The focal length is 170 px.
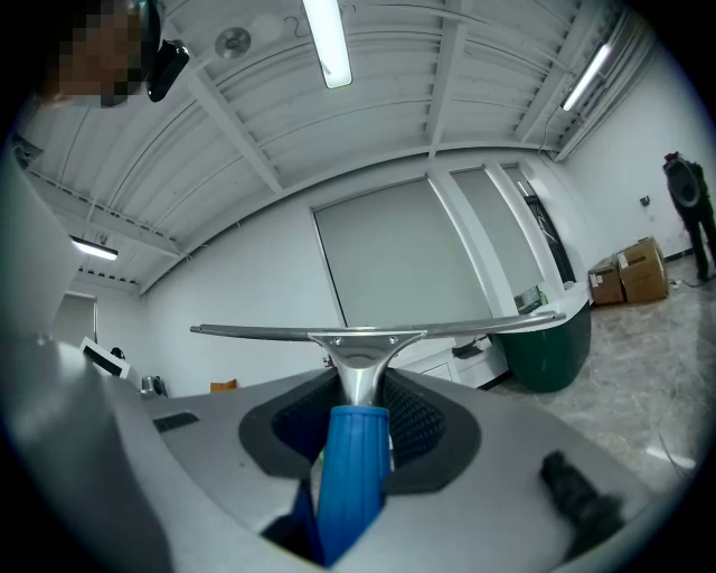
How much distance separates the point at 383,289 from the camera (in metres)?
1.793

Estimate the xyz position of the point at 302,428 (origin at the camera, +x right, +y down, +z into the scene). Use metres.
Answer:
(-0.028, 0.069, 0.065)

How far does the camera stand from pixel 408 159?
185.8 cm

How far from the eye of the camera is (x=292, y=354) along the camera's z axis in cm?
158.3

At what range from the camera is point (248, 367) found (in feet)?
5.258

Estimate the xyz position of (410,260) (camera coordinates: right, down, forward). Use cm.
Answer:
(55.3, -28.2, 182.1)

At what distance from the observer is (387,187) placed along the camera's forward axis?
2010 mm

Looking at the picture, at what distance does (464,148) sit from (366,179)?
162.7 cm

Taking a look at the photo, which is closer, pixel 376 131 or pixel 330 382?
pixel 330 382

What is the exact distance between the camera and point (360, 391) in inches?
3.39

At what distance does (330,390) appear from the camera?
0.087 meters

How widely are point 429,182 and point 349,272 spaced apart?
162.6cm

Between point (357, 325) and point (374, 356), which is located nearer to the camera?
point (374, 356)

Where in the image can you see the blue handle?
[356,470]

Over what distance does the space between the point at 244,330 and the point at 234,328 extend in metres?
0.013

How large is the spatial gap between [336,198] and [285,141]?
0.894 m

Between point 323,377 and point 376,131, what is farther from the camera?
point 376,131

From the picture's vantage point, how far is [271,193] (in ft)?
5.686
